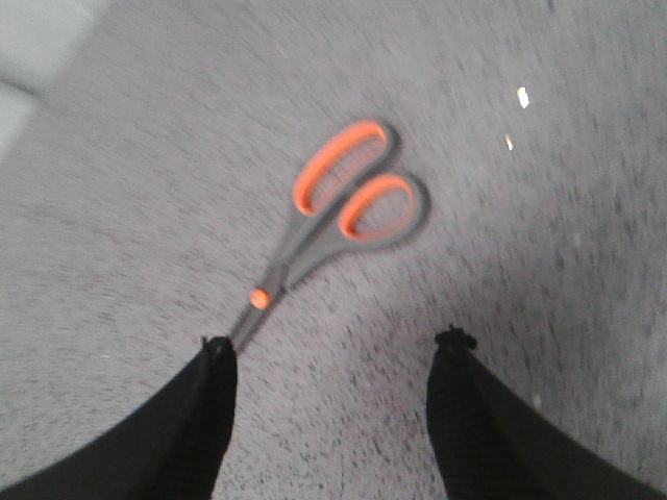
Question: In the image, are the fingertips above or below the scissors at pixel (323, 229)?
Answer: The fingertips appear below the scissors at pixel (323, 229) in the image.

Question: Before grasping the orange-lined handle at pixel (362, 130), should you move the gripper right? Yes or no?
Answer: Yes

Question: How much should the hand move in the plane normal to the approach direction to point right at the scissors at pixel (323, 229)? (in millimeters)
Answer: Move the gripper 3mm left and 30mm down.

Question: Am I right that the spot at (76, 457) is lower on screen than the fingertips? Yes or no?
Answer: Yes.

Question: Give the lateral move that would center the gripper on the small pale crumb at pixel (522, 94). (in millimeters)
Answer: Approximately 94mm right.

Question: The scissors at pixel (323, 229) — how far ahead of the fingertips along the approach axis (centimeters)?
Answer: About 17.3cm.

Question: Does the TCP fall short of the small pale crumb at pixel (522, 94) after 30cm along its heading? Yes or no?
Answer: No

